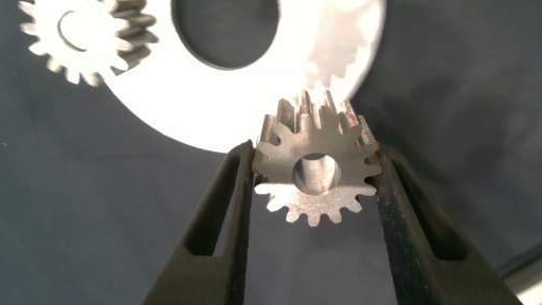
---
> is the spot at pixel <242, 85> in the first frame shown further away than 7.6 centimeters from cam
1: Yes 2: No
1
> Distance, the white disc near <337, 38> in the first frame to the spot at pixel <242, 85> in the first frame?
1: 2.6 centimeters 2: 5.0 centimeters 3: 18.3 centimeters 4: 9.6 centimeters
2
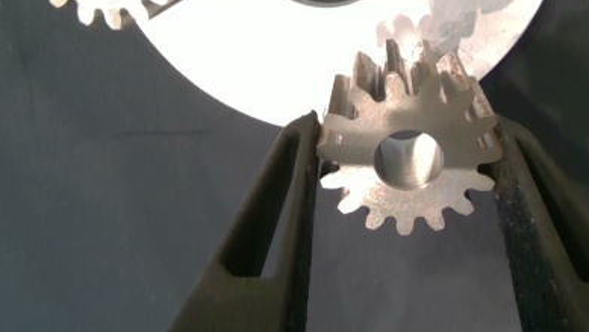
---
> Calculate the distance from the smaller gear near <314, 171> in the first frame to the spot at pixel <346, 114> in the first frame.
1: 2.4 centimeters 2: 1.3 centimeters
1
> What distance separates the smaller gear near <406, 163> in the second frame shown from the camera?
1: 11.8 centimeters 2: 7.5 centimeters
1
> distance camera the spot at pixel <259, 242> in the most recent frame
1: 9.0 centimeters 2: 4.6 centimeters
1
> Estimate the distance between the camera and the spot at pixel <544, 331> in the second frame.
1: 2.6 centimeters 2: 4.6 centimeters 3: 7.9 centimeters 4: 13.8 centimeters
3
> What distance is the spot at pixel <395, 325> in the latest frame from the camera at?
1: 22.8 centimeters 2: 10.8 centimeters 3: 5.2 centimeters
1
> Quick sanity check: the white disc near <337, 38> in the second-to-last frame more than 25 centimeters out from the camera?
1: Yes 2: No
2
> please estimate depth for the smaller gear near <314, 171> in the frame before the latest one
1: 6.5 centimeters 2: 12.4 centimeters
2
